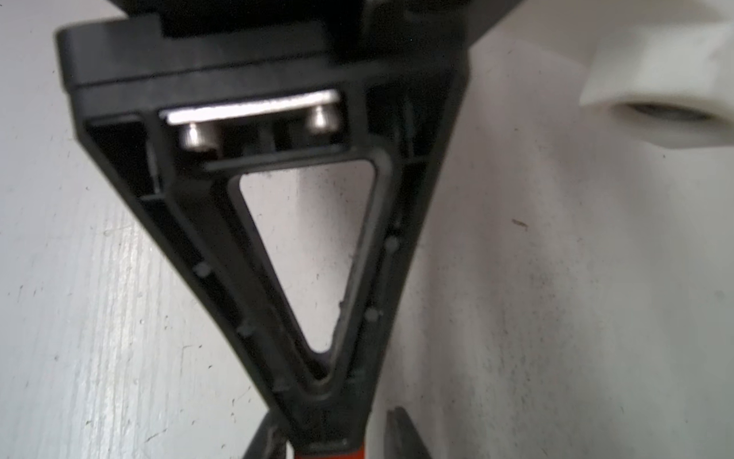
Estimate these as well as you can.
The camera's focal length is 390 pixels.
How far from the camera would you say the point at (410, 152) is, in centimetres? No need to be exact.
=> Approximately 7 centimetres.
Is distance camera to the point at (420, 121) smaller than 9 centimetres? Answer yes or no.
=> yes
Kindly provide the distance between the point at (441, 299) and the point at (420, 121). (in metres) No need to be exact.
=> They're about 0.13 metres apart.
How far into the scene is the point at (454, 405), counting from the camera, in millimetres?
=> Around 174 millimetres.
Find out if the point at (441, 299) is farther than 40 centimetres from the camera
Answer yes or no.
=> no
